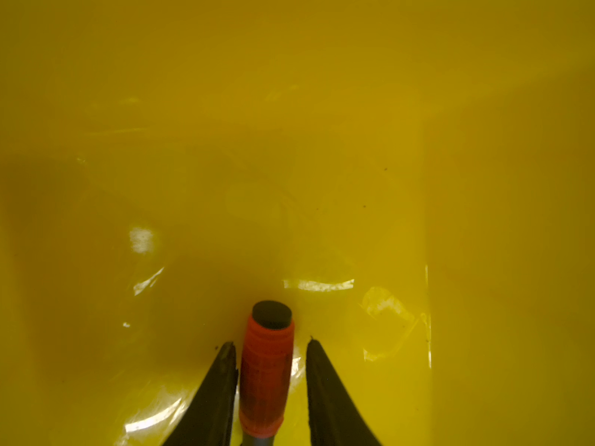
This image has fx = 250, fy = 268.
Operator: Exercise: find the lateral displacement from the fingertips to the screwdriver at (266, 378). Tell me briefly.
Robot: Close to 0.2 centimetres left.
